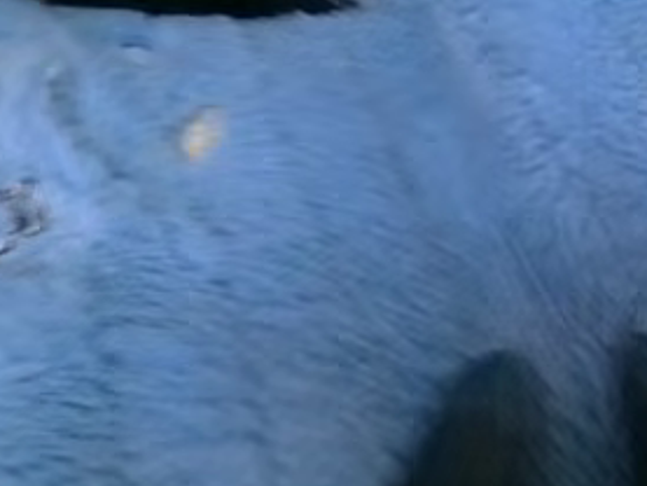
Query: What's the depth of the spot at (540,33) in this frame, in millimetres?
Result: 119
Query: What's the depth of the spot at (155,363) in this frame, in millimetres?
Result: 100
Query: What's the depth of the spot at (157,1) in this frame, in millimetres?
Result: 130
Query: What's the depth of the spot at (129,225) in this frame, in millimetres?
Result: 111
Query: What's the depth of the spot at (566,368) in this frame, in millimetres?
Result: 95
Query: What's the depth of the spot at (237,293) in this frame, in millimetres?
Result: 107
